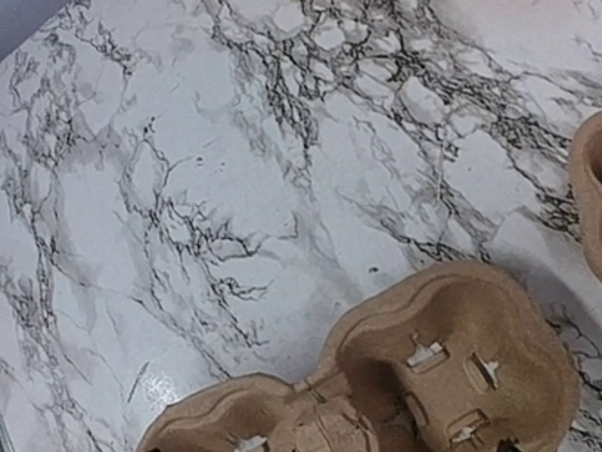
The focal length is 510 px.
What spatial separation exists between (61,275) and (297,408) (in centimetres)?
21.3

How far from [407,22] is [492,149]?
12.0cm

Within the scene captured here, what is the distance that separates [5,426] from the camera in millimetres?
311

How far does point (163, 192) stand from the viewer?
1.126 ft

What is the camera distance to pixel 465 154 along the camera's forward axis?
0.291 meters

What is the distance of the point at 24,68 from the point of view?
1.527 ft

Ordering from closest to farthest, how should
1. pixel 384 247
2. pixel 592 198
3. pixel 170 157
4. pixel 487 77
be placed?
pixel 592 198 → pixel 384 247 → pixel 487 77 → pixel 170 157

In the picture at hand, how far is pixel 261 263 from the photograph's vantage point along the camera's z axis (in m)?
0.302

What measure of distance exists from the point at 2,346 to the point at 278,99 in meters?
0.278

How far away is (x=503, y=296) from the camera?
216 millimetres

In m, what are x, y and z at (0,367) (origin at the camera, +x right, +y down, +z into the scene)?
(-0.228, 0.106, 0.330)

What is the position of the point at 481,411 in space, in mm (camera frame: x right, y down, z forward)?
(91, 94, 235)

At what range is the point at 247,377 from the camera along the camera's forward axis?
230mm

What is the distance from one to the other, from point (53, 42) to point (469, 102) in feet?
1.362

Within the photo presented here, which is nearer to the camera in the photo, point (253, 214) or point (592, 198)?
point (592, 198)

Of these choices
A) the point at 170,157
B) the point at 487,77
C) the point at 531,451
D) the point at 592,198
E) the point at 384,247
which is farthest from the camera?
the point at 170,157

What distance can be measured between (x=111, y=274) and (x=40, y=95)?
22.4cm

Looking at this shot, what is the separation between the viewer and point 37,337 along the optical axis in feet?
1.084

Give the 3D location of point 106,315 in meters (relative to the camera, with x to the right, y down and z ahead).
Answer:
(-0.129, 0.059, 0.320)

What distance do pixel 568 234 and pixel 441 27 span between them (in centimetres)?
17.1

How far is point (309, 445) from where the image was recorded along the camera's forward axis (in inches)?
8.22

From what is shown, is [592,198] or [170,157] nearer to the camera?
[592,198]

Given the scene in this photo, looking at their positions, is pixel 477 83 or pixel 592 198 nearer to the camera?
pixel 592 198
